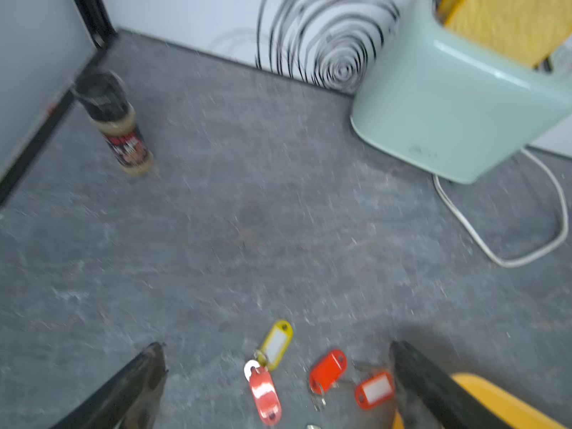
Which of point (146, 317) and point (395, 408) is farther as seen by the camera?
point (395, 408)

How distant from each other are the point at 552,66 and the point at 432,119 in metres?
0.12

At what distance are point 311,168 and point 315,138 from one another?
0.06 meters

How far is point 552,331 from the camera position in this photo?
0.34 metres

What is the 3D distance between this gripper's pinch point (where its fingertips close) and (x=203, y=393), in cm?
18.7

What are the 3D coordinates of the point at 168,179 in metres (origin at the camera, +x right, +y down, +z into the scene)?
(-0.153, -0.043, 0.308)

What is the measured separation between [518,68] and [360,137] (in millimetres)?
192

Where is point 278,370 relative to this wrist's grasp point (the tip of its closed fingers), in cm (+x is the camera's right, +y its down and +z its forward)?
(-0.5, 10.0, 15.3)

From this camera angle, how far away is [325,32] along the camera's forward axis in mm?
410

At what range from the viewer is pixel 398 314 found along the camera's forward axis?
301 mm

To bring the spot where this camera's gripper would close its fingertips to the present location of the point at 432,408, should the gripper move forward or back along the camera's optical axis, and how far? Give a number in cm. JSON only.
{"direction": "back", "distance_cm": 2.3}

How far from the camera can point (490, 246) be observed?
1.231 feet

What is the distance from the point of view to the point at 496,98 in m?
0.28

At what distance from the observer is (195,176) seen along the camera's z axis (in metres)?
0.32

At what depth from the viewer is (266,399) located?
9.04 inches

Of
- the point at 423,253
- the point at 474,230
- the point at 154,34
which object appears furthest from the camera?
the point at 154,34

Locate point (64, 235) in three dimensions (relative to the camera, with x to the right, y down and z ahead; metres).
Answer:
(-0.244, 0.022, 0.255)

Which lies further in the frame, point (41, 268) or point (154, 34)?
point (154, 34)

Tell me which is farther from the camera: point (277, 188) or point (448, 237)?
point (448, 237)

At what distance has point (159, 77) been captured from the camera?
37.5cm

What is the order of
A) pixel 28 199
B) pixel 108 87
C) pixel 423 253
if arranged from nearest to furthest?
pixel 108 87, pixel 28 199, pixel 423 253

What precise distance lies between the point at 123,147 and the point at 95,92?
0.197 ft

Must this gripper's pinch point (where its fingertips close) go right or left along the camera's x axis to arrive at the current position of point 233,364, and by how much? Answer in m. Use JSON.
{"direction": "left", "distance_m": 0.050}

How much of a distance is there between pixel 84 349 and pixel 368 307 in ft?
0.99

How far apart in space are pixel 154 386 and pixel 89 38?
55.1cm

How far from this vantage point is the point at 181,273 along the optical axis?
0.27 m

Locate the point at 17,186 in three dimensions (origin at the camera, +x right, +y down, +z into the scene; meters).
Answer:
(-0.311, -0.031, 0.265)
